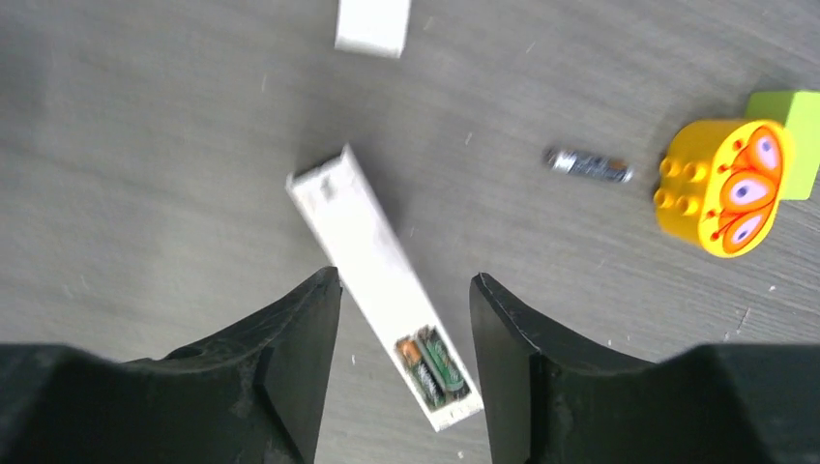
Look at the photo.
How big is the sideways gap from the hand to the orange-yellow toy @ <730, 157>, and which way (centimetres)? Right by 14.6 centimetres.
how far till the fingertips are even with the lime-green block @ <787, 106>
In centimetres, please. About 8.7 centimetres.
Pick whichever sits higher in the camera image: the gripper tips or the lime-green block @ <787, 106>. The lime-green block @ <787, 106>.
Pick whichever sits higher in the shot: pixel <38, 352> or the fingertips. The fingertips.
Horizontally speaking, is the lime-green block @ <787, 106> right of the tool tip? Yes.
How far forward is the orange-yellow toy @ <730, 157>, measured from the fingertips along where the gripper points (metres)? About 0.063 metres.
